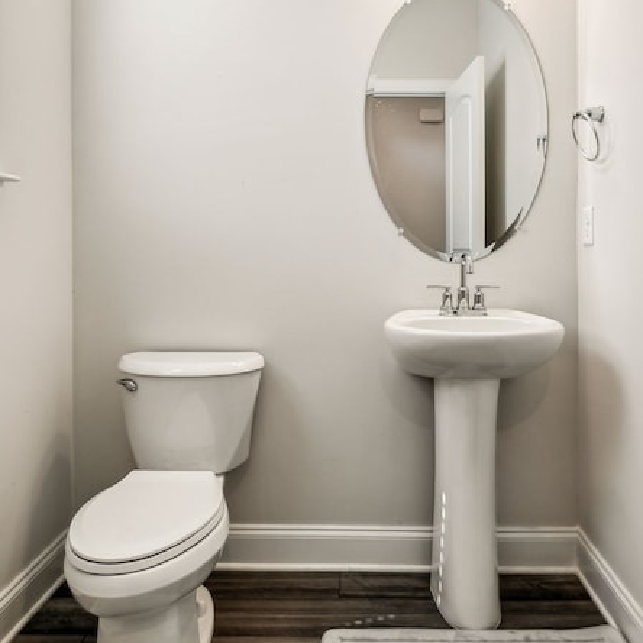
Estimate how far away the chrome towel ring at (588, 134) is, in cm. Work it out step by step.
Opposite edges: (594, 106), (587, 162)
Real span ≈ 15.8 cm
Apparent span = √((594 − 587)² + (162 − 106)²) = 56 px
Focal length ≈ 710 px
Depth = focal length × real span ÷ apparent span = 710 × 15.8 ÷ 56 = 200.3 cm
